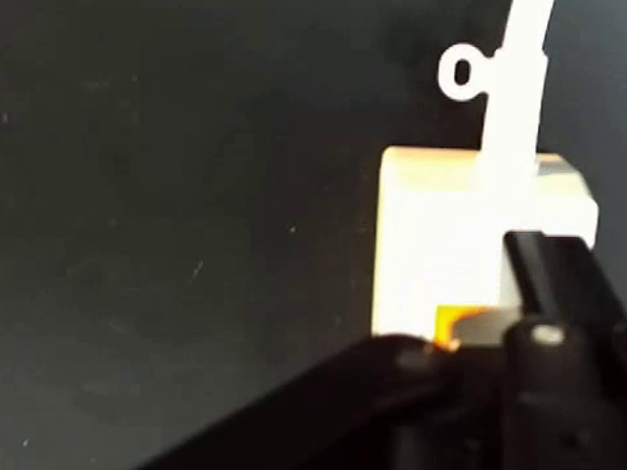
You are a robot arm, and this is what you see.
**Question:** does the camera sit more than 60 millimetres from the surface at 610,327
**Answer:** Yes

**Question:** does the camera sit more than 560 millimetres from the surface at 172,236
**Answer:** No

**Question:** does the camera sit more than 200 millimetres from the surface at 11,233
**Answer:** Yes

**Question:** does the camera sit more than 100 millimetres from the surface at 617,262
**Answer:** Yes

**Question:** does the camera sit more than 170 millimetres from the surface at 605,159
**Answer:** Yes

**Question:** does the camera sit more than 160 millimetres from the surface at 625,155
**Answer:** Yes

